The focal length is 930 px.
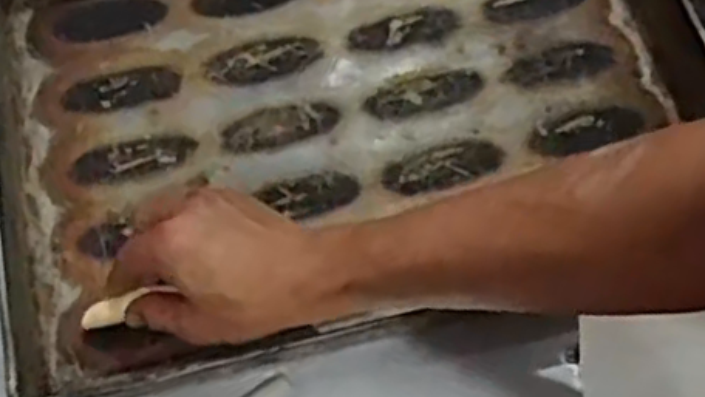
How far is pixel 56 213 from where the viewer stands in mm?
649

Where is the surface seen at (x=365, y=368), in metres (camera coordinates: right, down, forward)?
(0.008, 0.110, 0.613)

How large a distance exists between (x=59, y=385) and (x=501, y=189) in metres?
0.313

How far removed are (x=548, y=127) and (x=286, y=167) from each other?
7.80 inches

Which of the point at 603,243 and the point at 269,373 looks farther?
the point at 269,373

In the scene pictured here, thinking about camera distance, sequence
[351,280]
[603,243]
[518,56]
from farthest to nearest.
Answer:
[518,56]
[351,280]
[603,243]

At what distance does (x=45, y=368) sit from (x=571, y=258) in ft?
1.141

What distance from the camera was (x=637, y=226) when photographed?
45.6 centimetres

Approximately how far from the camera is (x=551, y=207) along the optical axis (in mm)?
477

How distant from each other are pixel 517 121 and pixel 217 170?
225 mm

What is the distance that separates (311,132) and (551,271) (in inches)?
10.04

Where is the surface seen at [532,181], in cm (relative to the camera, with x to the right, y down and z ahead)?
(9.6, -0.9, 49.5)

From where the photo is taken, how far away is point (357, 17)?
28.82 inches

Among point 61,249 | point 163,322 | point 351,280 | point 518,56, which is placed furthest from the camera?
point 518,56

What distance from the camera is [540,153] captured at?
679 millimetres

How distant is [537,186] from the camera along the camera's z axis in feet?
1.613

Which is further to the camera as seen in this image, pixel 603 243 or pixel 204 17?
pixel 204 17

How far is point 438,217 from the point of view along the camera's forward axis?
0.517 m

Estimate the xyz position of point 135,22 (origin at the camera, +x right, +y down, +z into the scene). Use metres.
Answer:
(-0.171, -0.138, 0.717)

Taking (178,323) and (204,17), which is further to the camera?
(204,17)

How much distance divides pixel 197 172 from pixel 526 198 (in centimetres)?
27.4

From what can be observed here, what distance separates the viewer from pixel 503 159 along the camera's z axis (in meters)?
0.683

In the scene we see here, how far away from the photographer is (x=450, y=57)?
71.0cm
